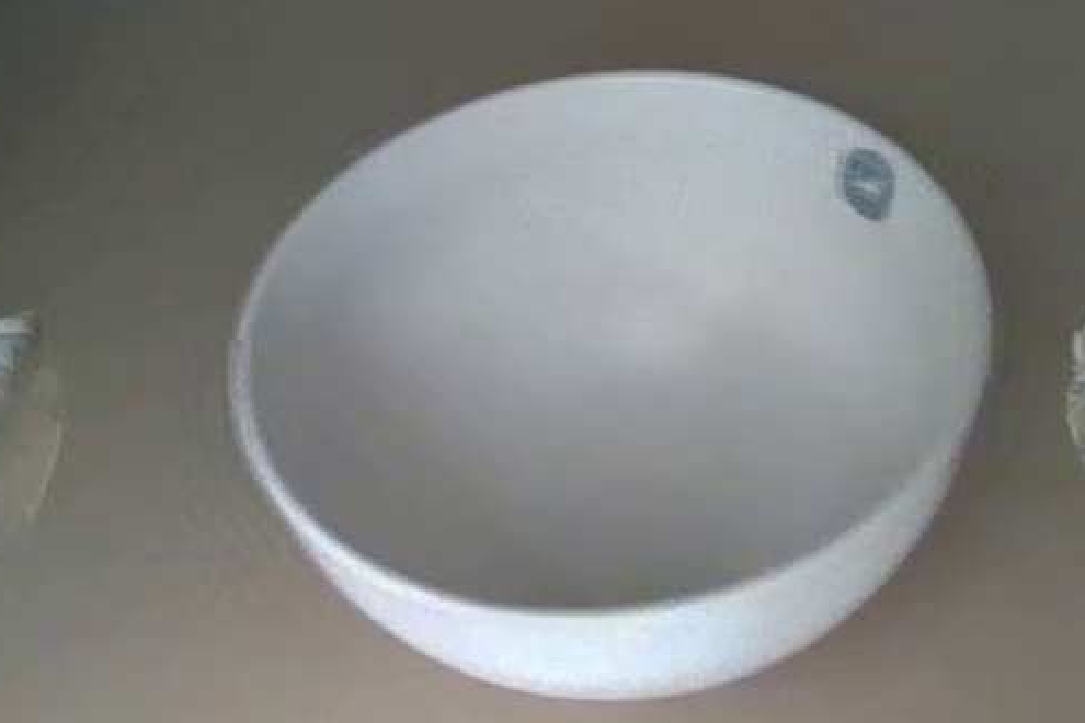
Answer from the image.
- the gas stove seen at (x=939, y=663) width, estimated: not visible
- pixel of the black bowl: not in this picture
